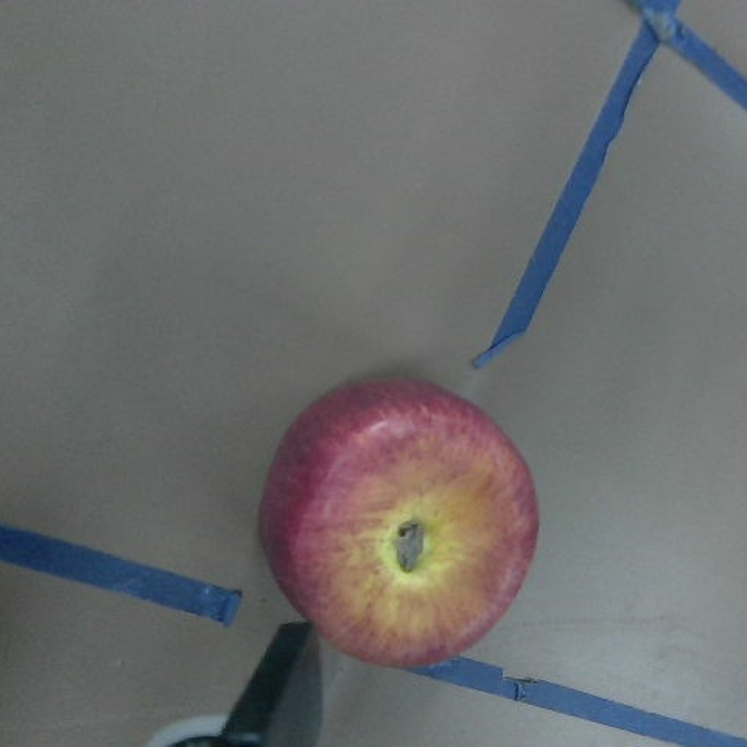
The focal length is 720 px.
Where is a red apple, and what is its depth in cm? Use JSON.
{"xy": [400, 505], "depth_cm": 20.8}
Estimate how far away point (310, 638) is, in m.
0.140
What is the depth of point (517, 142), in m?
0.242
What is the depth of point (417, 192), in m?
0.230
